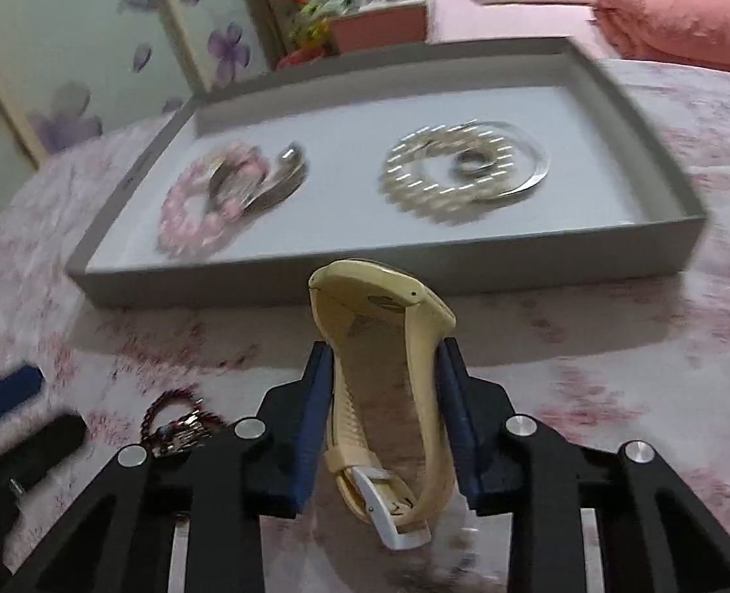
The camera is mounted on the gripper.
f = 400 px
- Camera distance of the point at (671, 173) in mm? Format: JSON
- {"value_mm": 132}
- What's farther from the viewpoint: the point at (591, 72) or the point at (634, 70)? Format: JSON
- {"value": "point at (634, 70)"}
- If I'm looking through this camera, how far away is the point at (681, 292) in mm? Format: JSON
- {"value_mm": 134}
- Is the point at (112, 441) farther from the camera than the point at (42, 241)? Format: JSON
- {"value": false}
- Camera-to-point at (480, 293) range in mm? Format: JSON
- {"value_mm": 163}
